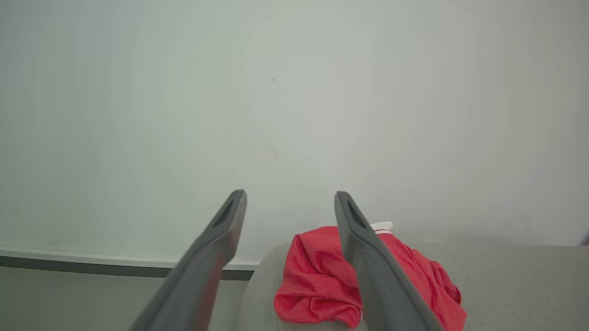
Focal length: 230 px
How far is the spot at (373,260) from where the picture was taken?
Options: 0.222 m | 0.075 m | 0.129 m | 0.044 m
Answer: 0.075 m
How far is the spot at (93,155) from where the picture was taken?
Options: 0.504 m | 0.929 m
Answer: 0.504 m
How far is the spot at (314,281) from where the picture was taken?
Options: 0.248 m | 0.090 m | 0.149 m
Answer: 0.248 m
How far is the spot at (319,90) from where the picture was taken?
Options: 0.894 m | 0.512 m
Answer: 0.512 m
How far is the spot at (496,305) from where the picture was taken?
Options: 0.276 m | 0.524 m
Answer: 0.276 m
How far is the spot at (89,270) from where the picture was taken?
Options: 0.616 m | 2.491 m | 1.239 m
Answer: 0.616 m
